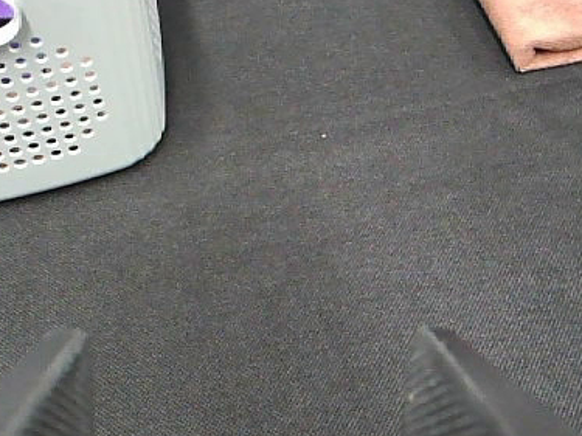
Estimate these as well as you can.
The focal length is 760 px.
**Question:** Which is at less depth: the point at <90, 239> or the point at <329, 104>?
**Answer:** point at <90, 239>

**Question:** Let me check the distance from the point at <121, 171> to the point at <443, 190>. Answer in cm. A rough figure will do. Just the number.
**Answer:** 19

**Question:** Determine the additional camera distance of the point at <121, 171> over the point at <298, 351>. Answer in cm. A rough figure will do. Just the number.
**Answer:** 7

